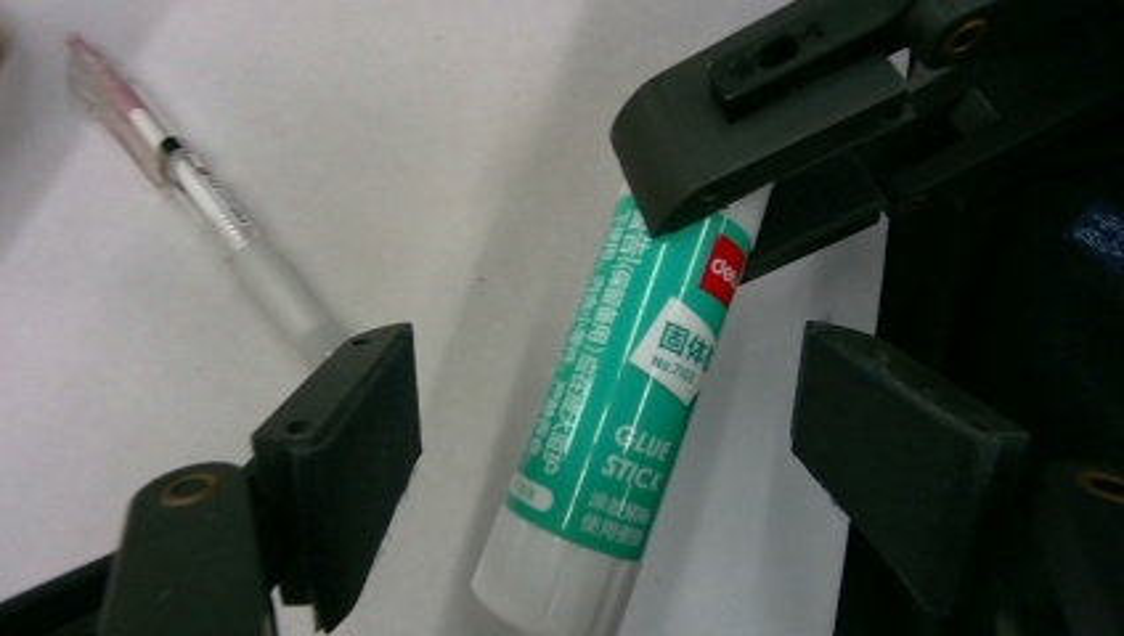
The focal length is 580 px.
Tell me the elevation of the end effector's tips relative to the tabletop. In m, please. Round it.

0.04

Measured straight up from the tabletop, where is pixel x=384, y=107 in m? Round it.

0.00

